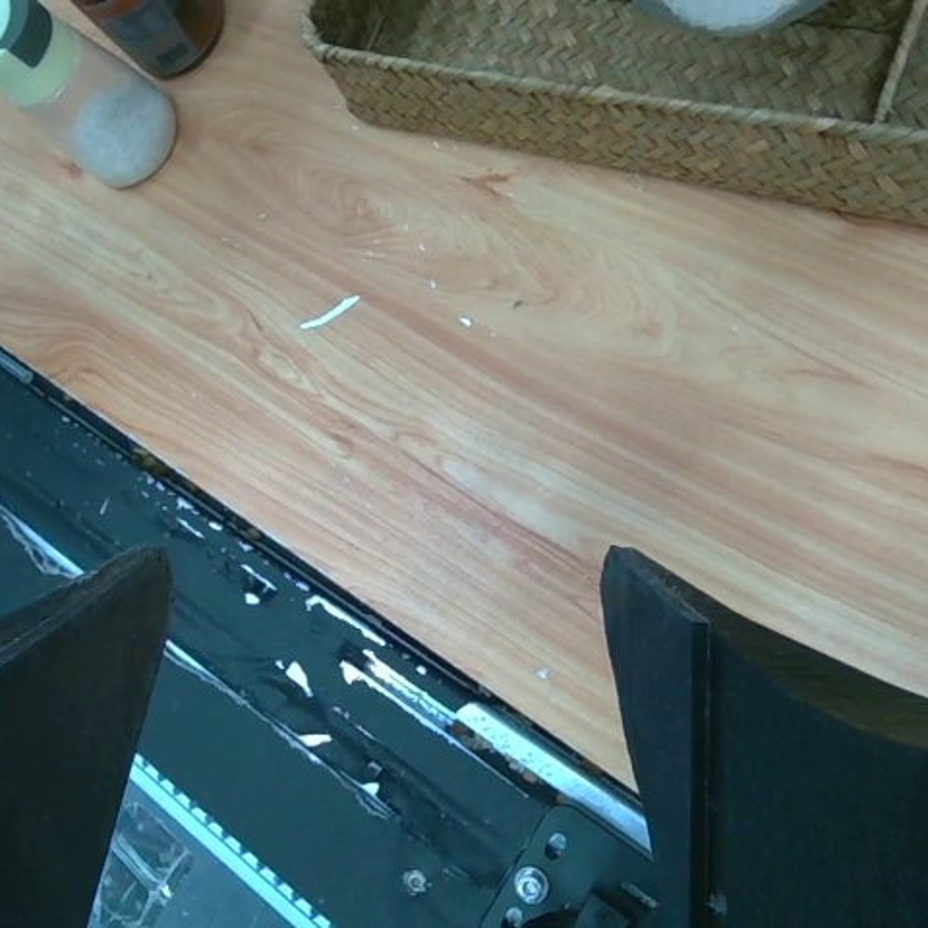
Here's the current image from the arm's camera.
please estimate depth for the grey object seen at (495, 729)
355 mm.
